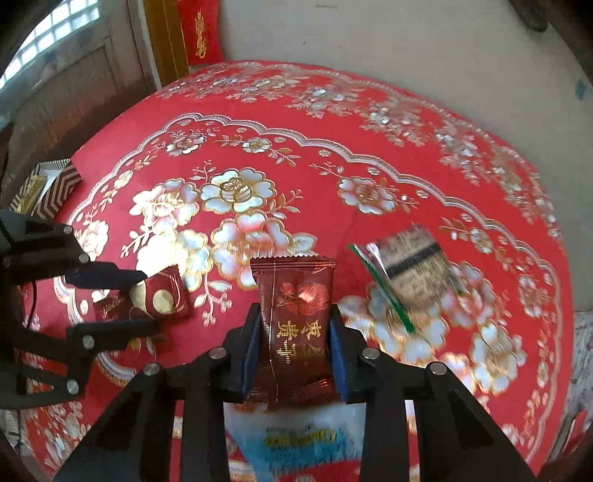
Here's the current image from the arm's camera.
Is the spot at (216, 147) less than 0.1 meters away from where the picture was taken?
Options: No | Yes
No
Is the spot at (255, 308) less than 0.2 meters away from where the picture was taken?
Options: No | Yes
Yes
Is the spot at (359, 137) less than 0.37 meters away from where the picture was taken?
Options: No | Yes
Yes
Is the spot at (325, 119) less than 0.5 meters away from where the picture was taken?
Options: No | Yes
Yes
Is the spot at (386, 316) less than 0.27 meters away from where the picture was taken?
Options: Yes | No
Yes
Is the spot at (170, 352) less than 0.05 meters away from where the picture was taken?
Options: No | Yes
No
